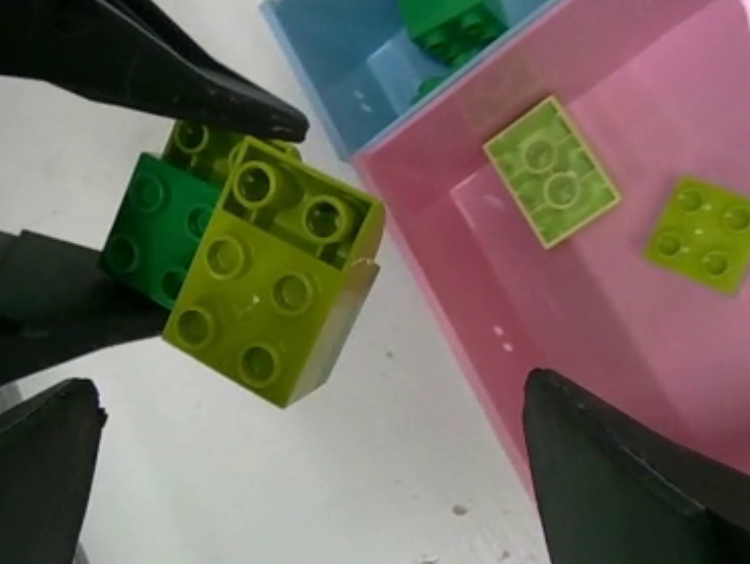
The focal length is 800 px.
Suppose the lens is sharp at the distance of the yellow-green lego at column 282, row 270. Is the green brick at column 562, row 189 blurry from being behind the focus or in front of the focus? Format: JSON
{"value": "behind the focus"}
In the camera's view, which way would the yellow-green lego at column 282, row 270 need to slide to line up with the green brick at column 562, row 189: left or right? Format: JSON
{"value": "right"}
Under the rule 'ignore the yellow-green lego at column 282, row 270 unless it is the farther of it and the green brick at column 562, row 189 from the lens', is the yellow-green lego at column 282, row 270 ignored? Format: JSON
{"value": "yes"}
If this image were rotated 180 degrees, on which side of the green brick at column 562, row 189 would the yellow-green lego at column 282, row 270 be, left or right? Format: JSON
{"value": "right"}
